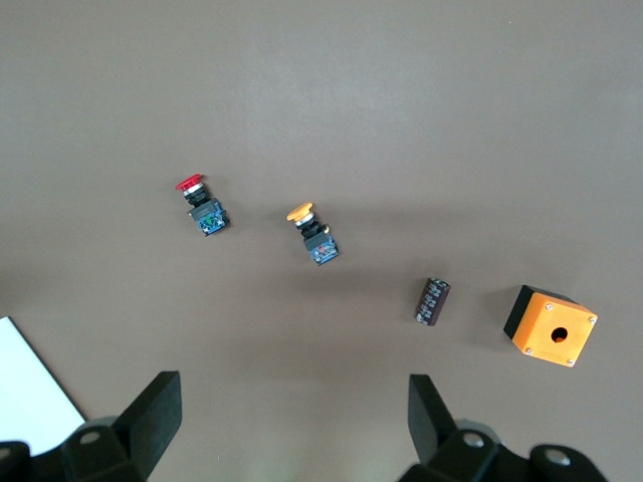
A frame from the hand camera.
front-most of point (360, 198), point (104, 381):
Point (360, 198).
front-most of point (136, 412), point (439, 22):
Point (136, 412).
front-most of point (109, 66), point (626, 437):
Point (109, 66).
viewer distance to point (109, 179):
0.53 m.
